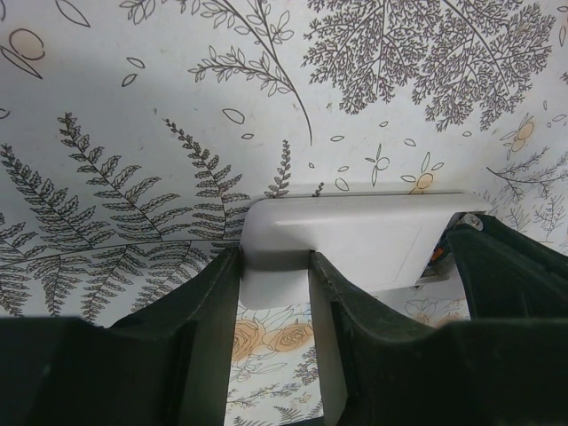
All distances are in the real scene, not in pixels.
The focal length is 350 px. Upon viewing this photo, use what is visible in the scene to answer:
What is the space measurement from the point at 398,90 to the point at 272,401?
22.6 cm

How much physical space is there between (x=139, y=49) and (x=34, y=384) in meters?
0.093

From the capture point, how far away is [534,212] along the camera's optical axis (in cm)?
22.9

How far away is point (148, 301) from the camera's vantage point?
154mm

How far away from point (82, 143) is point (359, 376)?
101 mm

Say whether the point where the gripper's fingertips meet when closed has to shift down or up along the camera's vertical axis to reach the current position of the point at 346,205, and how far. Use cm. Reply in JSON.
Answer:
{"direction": "up", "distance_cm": 2.3}

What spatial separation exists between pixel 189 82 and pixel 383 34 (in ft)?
0.227

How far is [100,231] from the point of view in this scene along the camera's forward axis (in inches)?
4.96

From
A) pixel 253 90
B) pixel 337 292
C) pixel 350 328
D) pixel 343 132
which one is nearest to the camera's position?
pixel 350 328

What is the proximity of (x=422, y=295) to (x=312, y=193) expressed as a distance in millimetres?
141

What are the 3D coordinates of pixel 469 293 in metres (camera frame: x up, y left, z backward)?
(-0.039, -0.097, -0.174)

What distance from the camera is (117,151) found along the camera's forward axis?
0.111 m

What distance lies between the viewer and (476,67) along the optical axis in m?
0.143

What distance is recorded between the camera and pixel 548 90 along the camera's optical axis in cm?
16.6

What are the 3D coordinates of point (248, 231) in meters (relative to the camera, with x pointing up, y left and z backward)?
(-0.006, 0.011, -0.138)

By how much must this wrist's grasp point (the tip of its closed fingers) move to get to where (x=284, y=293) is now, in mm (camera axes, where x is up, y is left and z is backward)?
(-18, -5, -11)

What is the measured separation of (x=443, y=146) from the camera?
0.534ft

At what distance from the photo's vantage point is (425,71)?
5.32 inches

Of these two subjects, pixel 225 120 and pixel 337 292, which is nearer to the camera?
pixel 337 292

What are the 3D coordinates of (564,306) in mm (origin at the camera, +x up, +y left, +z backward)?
(-37, -118, -141)

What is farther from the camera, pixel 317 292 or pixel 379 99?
pixel 379 99

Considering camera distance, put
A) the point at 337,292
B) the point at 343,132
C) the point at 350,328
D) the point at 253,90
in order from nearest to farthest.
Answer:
the point at 350,328 → the point at 337,292 → the point at 253,90 → the point at 343,132

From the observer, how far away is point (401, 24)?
0.395 ft

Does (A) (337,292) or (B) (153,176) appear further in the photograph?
(B) (153,176)

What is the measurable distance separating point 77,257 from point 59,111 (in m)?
0.055

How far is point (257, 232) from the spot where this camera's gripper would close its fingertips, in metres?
0.020

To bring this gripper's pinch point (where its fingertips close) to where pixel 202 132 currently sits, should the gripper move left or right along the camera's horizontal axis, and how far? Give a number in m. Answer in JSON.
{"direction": "left", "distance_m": 0.024}
